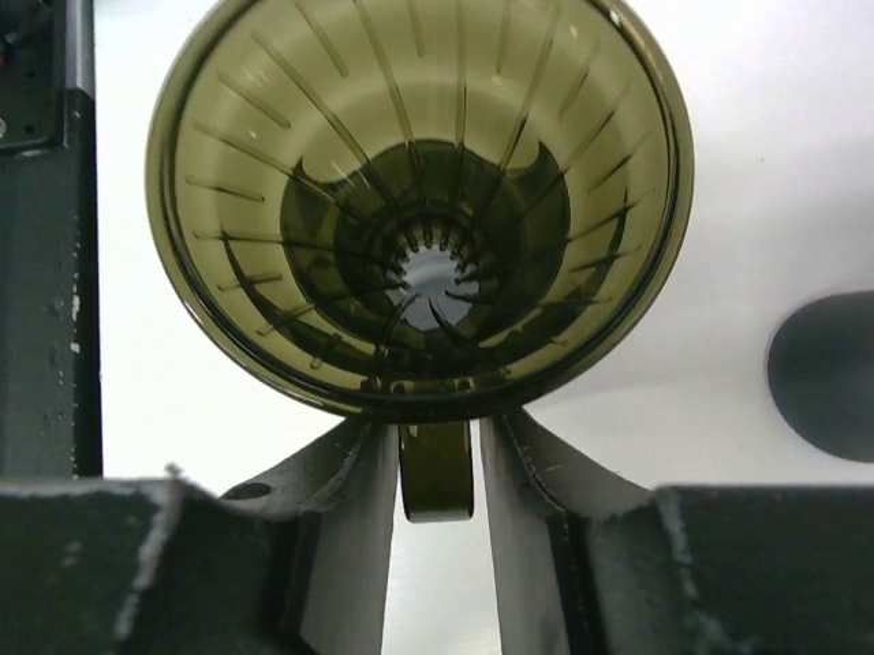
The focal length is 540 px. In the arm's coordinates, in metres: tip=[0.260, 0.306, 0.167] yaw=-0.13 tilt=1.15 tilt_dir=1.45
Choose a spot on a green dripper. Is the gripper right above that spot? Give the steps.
Green dripper: pixel (425, 205)
Spot straight below the gripper: (438, 391)
Gap right in the picture ≈ -0.004 m
Gap up in the picture ≈ 0.059 m
Picture right, in the arm's axes = (cos(yaw), sin(yaw)) = (cos(-0.13), sin(-0.13)) = (0.992, -0.130)
Picture up, in the arm's axes = (-sin(yaw), cos(yaw)) = (0.130, 0.992)
Move = gap right × picture right + gap up × picture up = -0.004 × (0.992, -0.130) + 0.059 × (0.130, 0.992) = (0.004, 0.059) m
Target = tip + move = (0.260, 0.306) + (0.004, 0.059) = (0.264, 0.365) m
Length of the move = √(0.004² + 0.059²) = 0.059 m
Lined up (within 0.02 m)? 0.059 ≥ 0.02, so no
